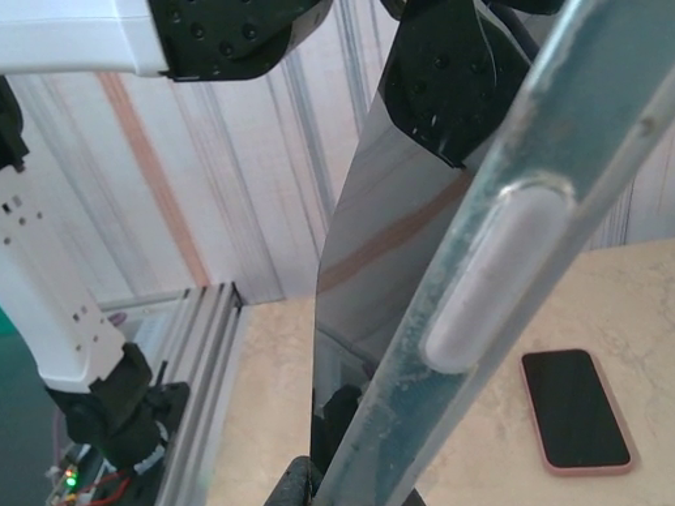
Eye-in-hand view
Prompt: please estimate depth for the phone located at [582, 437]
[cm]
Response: about 46.5 cm

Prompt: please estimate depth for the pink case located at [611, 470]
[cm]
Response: about 43.9 cm

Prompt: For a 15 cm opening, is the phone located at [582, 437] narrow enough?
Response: yes

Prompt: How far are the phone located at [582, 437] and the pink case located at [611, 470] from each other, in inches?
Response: about 1.4 in

